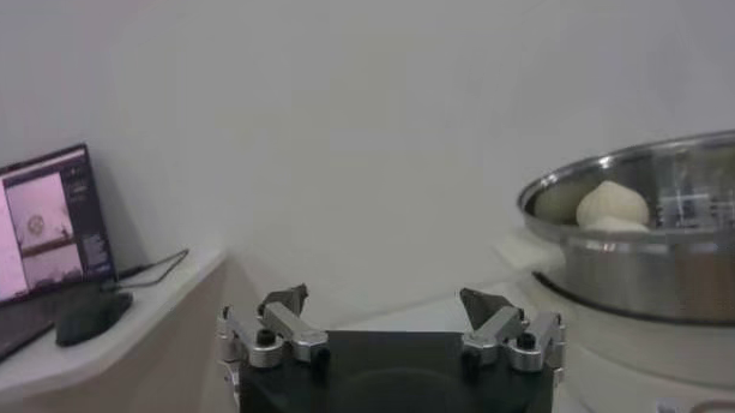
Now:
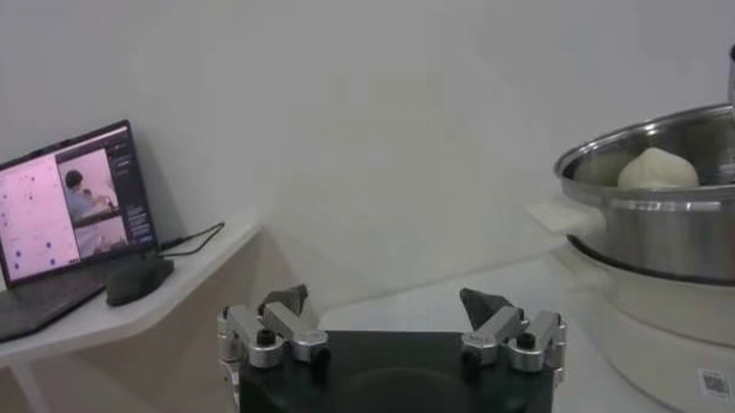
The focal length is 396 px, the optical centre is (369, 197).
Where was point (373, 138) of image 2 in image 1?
[342, 165]
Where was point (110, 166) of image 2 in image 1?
[65, 191]
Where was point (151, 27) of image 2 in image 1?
[113, 48]
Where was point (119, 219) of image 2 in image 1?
[73, 247]
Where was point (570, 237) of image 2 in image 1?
[533, 272]
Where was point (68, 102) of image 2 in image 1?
[19, 124]
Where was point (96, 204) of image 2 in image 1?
[48, 232]
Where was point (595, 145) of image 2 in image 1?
[554, 178]
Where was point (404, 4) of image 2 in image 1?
[372, 34]
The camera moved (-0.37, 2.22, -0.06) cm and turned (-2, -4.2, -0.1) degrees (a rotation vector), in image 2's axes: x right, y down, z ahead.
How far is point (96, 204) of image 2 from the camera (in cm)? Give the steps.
Match in image 1: (48, 232)
Lens distortion: small
Without the rotation = (48, 232) rotated by (2, 4.2, 0.1) degrees = (94, 216)
Parallax in y = 216 − 204 = 12 px
Pixels from centre = 216 − 197 = 19 px
Depth = (focal length × move down − pixels from centre × move ahead) / parallax = (396 × 2.22 − 19 × (-0.06)) / 12 = (879.12 − (-1.14)) / 12 = 880.26 / 12 = 73.4 cm
